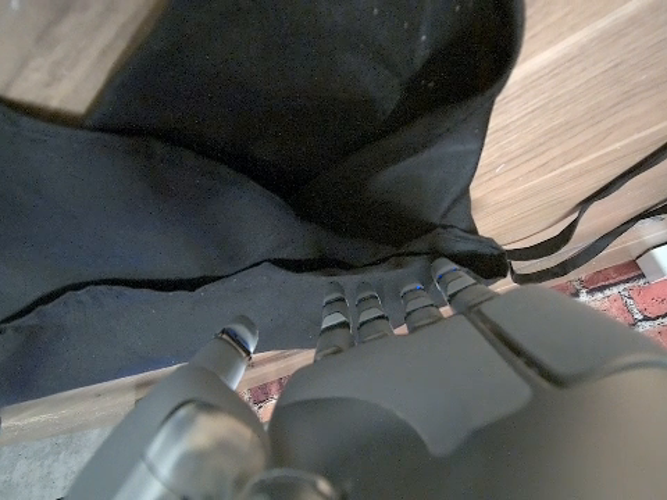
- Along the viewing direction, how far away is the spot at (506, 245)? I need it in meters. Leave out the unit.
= 0.308
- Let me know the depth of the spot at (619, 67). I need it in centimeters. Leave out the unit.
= 13.7
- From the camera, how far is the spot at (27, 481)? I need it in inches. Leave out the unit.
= 29.2
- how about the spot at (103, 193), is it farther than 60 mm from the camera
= yes
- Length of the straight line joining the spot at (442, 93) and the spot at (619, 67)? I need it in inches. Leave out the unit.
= 3.4
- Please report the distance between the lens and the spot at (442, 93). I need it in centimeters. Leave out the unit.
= 11.8
